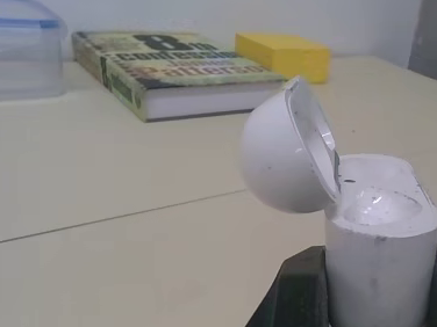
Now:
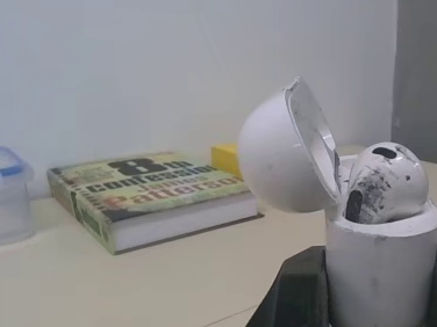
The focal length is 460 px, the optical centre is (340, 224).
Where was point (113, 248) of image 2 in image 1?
[144, 116]
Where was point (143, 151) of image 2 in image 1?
[166, 28]
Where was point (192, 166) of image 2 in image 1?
[217, 50]
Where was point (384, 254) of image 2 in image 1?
moved
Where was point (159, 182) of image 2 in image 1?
[187, 60]
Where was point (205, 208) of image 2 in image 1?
[233, 91]
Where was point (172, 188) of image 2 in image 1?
[200, 67]
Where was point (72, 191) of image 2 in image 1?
[102, 57]
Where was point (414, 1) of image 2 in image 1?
out of view
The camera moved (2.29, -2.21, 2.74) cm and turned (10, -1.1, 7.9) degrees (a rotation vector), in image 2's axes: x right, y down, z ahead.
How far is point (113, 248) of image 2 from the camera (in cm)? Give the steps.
In image 1: (144, 116)
Lens distortion: small
With the camera's turn undone = (144, 116) rotated by (-10, 1.1, -7.9) degrees = (151, 225)
Parallax in x = 151 − 113 = 38 px
Pixels from centre = 151 − 340 = -189 px
Depth = (focal length × move right − pixels from centre × move ahead) / parallax = (460 × 2.29 − (-189) × 2.74) / 38 = (1053.4 − (-517.86)) / 38 = 1571.26 / 38 = 41.3 cm
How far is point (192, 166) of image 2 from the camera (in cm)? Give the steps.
In image 1: (217, 50)
Lens distortion: small
With the camera's turn undone = (217, 50) rotated by (-10, 1.1, -7.9) degrees = (215, 154)
Parallax in x = 215 − 192 = 23 px
Pixels from centre = 215 − 340 = -125 px
Depth = (focal length × move right − pixels from centre × move ahead) / parallax = (460 × 2.29 − (-125) × 2.74) / 23 = (1053.4 − (-342.5)) / 23 = 1395.9 / 23 = 60.7 cm
